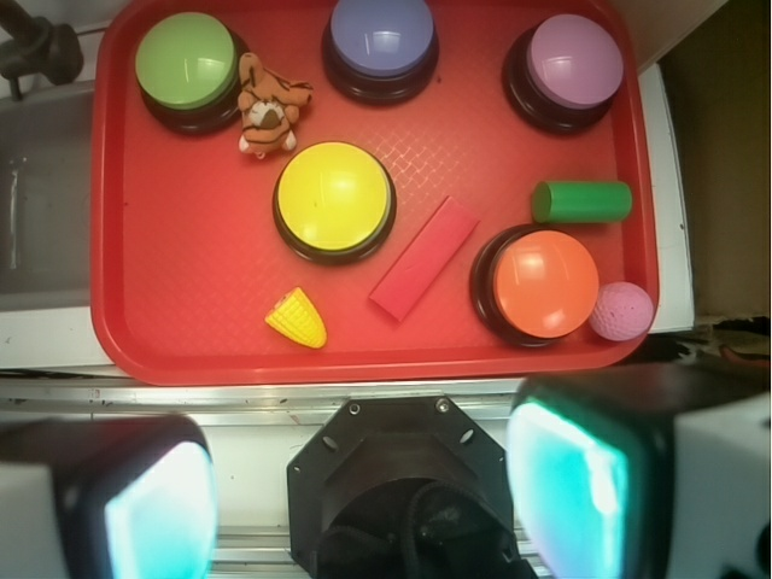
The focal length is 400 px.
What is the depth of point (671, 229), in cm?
30.9
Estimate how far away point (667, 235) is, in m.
0.308
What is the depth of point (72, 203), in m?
0.290
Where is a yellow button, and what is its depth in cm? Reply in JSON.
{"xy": [335, 197], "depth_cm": 25.4}
